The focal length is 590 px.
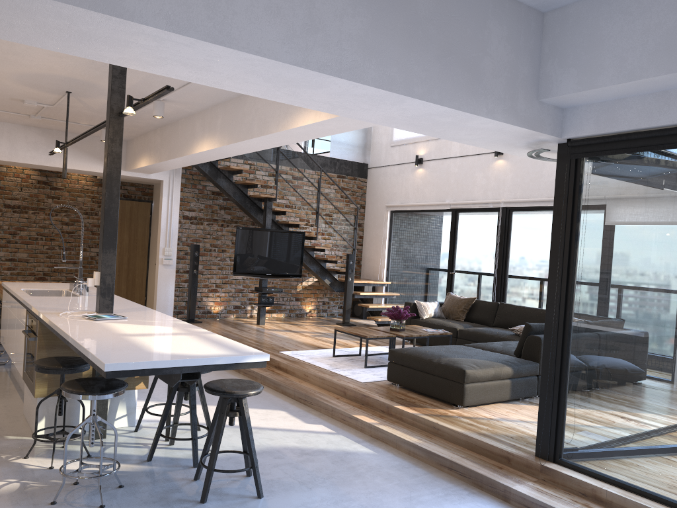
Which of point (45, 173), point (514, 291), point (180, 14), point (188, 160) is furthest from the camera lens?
point (45, 173)

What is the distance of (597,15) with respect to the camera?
3197 mm

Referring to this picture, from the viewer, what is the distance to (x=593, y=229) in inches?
143

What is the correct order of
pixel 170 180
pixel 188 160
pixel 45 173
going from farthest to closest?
pixel 45 173
pixel 170 180
pixel 188 160

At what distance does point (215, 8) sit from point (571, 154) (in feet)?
7.80

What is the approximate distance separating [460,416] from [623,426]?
1.48 m

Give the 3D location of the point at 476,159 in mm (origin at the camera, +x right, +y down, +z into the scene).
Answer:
(2133, -1597, 9070)

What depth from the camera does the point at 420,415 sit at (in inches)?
184

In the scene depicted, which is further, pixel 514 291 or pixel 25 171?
pixel 25 171

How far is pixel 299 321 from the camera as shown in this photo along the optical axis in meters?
10.0

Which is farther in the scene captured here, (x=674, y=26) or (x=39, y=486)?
(x=39, y=486)

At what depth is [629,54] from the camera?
304cm

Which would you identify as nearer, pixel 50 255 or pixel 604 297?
pixel 604 297

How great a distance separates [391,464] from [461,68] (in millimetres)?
2646

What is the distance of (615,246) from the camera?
3502 mm

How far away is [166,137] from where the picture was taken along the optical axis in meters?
7.23

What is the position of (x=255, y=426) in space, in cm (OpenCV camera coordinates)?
(-67, 132, 473)

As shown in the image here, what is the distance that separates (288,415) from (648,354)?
9.64ft

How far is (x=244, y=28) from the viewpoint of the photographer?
2390 millimetres

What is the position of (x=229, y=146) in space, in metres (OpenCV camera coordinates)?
(-1.09, -1.16, 5.83)

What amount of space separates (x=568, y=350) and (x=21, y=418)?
13.4 ft

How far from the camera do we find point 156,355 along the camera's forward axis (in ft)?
9.26

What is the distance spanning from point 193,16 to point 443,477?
3.16m
